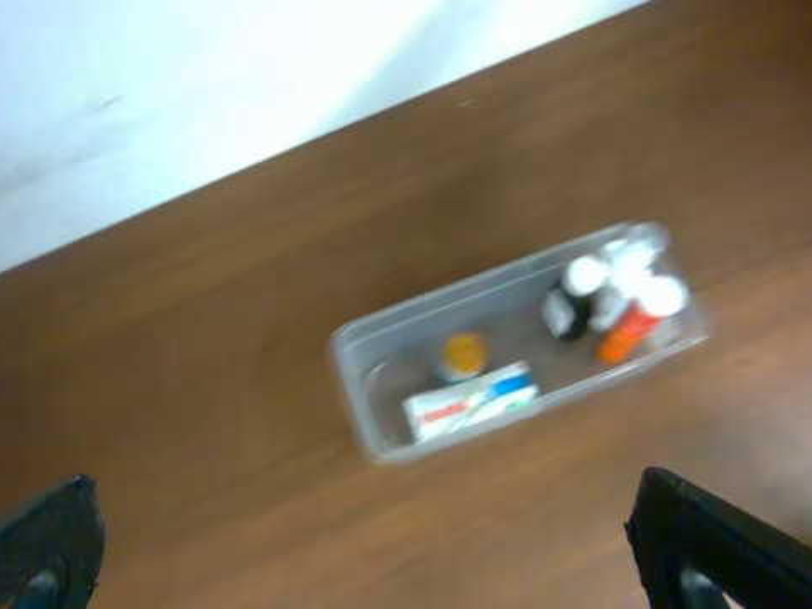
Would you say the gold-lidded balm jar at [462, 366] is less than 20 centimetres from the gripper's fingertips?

no

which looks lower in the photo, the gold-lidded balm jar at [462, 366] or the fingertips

the fingertips

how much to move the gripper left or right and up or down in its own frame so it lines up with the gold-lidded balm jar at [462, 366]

8.7 centimetres right / 21.5 centimetres down

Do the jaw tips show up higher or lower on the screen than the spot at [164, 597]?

higher

